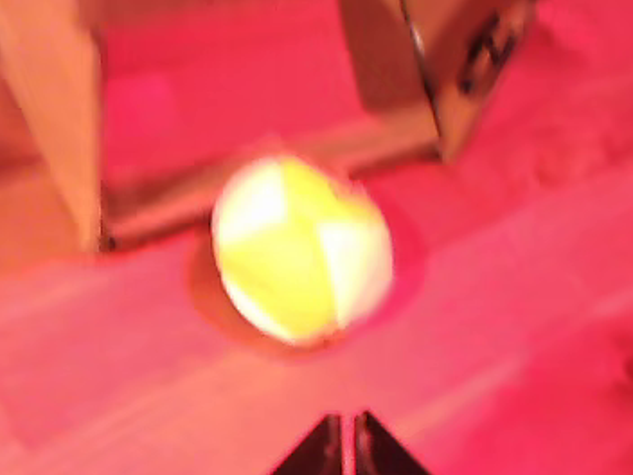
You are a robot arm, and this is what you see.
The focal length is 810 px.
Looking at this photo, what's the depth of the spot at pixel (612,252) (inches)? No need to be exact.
13 in, roughly.
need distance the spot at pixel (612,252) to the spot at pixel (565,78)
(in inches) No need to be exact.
My estimate is 4 in.
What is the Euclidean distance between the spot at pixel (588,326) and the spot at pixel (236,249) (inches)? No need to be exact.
Just about 5 in.
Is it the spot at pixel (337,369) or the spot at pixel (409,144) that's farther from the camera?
The spot at pixel (409,144) is the more distant one.
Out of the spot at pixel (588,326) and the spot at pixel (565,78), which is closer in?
The spot at pixel (588,326) is closer.
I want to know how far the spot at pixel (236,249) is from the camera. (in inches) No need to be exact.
Estimated at 10 in.
